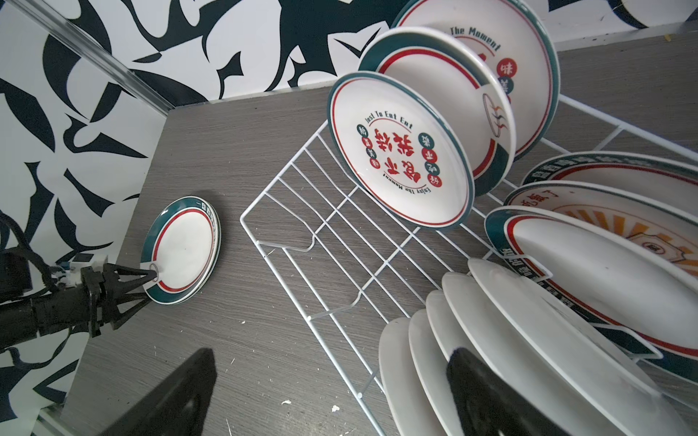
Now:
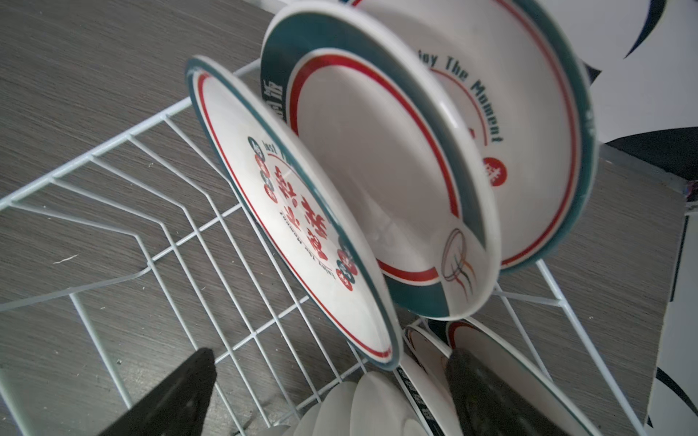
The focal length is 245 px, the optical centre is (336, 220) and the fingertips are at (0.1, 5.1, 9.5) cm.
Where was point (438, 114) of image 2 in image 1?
[450, 46]
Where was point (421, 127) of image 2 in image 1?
[446, 59]
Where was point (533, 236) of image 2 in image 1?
[546, 86]
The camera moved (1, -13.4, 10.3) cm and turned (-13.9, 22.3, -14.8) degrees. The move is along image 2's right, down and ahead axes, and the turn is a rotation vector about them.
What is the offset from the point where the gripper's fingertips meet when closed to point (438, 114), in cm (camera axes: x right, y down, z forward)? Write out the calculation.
Same point in image 1: (450, 46)
Lens distortion: small, but non-square pixels can throw off triangulation
Depth ≈ 8.8 cm
Right of the camera ≈ 3.7 cm
Down from the camera ≈ -3.5 cm
From the fingertips = (right, down, depth) − fingertips = (3.7, -3.5, 8.8) − (0.1, 5.1, 9.5) = (3.6, -8.6, -0.7) cm
Would closing now pinch that exact spot? no
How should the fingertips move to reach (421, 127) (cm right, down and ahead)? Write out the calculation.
Same point in image 1: (446, 59)
Lens distortion: small, but non-square pixels can throw off triangulation
Depth ≈ 10.3 cm
Right of the camera ≈ 3.6 cm
Down from the camera ≈ -3.6 cm
From the fingertips = (right, down, depth) − fingertips = (3.6, -3.6, 10.3) − (0.1, 5.1, 9.5) = (3.5, -8.7, 0.8) cm
Would closing now pinch that exact spot? no
